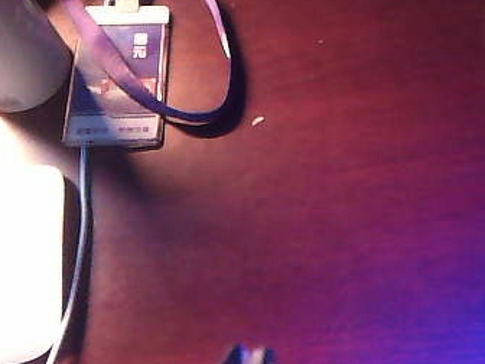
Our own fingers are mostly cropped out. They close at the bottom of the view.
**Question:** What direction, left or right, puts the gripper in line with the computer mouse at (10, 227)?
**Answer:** The answer is left.

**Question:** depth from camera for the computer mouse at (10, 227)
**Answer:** Roughly 0.379 m from the viewpoint.

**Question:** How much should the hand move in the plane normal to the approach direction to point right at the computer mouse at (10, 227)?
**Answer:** Move 0.167 m to the left and 0.171 m down.

